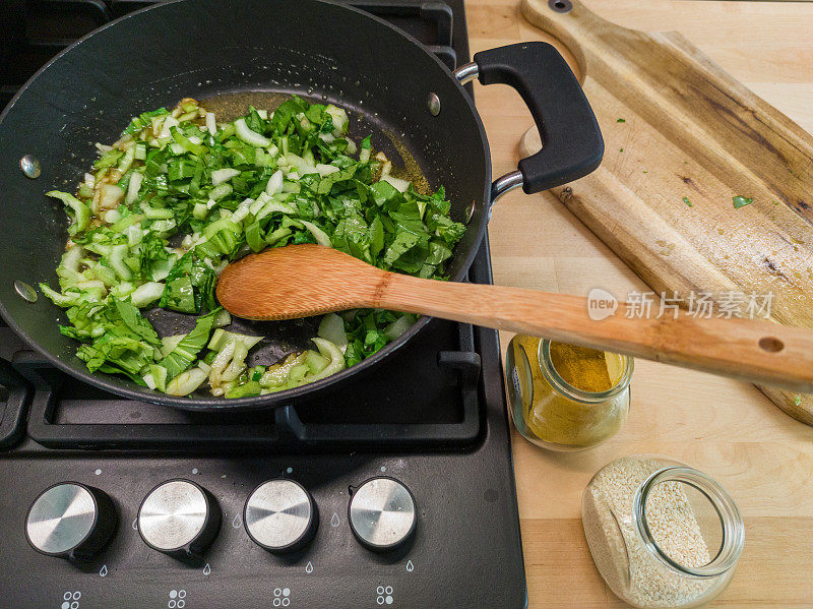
Jaw opening for the stove control knob at (70, 521)? Answer: Roughly 4.4 centimetres.
How wide should I open the fingers to get around the glass spice jar at (566, 392)? Answer: Roughly 6.8 centimetres.
How wide do my fingers need to spread to hold the black pan handle at (548, 113)? Answer: Roughly 8.4 centimetres.
how wide would u say the jar opening at (688, 522) is Answer: Roughly 6.0 centimetres.
How far away does the black pan handle at (548, 113) sit from the point where this was shot? Answer: Roughly 39.1 centimetres.
